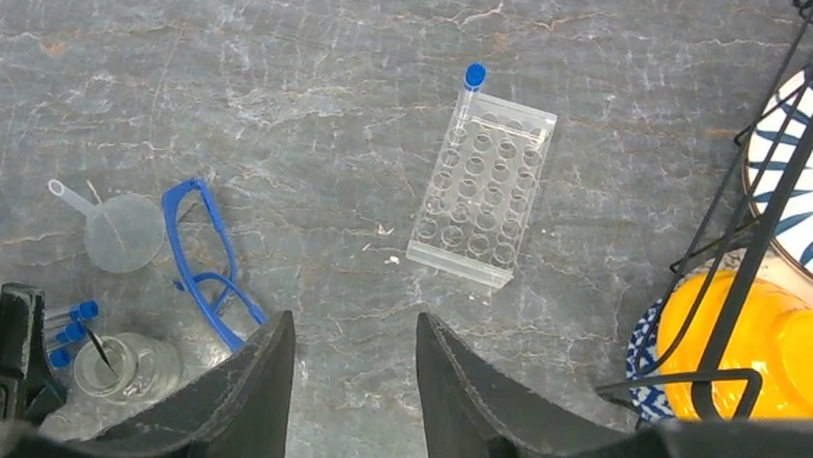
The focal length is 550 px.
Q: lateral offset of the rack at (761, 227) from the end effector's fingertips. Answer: Right: 19.5 cm
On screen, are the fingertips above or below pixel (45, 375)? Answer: Above
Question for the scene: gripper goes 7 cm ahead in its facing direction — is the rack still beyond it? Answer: Yes
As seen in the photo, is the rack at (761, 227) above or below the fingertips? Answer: Above
